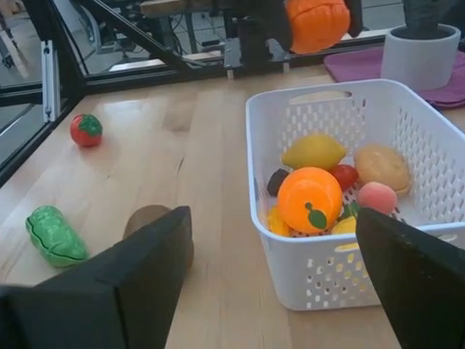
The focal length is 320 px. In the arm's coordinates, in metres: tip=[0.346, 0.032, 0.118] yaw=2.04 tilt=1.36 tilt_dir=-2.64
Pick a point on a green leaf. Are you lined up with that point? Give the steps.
Green leaf: at (317, 219)
Going straight down, the gripper lands: below the picture
Offset right in the picture ≈ 0.031 m
Offset up in the picture ≈ 0.108 m
Picture right, in the arm's axes = (cos(yaw), sin(yaw)) = (cos(2.04), sin(2.04)) = (-0.452, 0.892)
Picture up, in the arm's axes = (-sin(yaw), cos(yaw)) = (-0.892, -0.452)
Move = offset right × picture right + offset up × picture up = 0.031 × (-0.452, 0.892) + 0.108 × (-0.892, -0.452) = (-0.110, -0.021) m
New position = tip + move = (0.346, 0.032) + (-0.110, -0.021) = (0.236, 0.011) m
Distance to move = √((-0.110)² + (-0.021)²) = 0.112 m
Lined up (within 0.02 m)? 0.112 ≥ 0.02, so no
